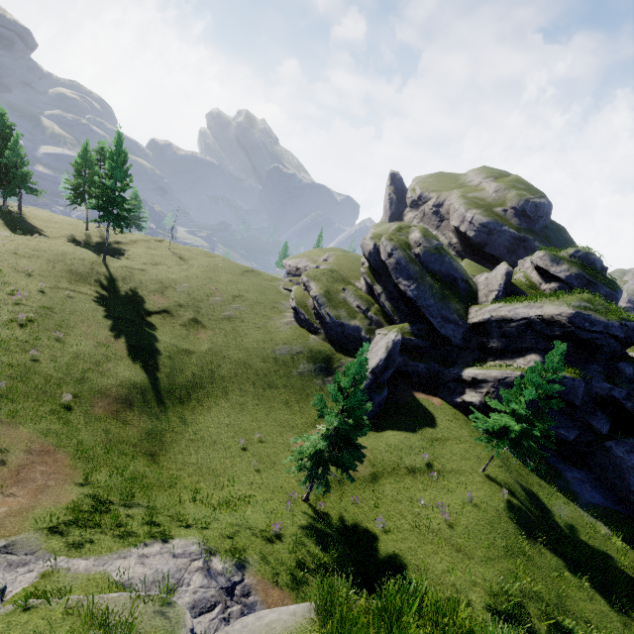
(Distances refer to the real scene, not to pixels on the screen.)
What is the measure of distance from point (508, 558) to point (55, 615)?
19979mm

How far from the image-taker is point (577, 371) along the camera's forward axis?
76.7 feet

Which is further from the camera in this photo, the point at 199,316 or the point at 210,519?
the point at 199,316

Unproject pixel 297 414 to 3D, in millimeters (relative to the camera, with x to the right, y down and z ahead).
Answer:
(-1790, 9042, 29375)

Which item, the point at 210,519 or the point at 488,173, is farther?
the point at 488,173

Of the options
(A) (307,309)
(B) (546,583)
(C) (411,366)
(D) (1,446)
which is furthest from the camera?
(A) (307,309)

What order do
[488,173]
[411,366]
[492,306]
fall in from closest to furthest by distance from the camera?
1. [492,306]
2. [411,366]
3. [488,173]

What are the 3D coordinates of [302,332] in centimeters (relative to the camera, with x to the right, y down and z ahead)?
(-175, 187, 3853)

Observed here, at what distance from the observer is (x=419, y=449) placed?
25.2m

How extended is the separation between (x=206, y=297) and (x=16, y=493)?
3003 centimetres

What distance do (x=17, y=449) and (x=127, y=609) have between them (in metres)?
12.3

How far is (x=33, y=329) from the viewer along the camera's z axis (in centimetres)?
2378

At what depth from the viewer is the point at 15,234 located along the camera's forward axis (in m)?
36.8

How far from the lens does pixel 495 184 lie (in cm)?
5800

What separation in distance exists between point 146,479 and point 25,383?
949 centimetres

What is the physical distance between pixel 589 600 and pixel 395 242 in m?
31.5

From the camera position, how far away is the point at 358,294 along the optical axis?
1581 inches

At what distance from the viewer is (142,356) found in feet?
90.7

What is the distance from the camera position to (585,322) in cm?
2308

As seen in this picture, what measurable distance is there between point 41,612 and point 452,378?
31957 mm

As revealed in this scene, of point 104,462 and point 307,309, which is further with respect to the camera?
point 307,309

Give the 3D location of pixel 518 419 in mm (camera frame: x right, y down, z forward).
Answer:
(13275, 6752, 20875)

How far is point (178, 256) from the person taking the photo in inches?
2051
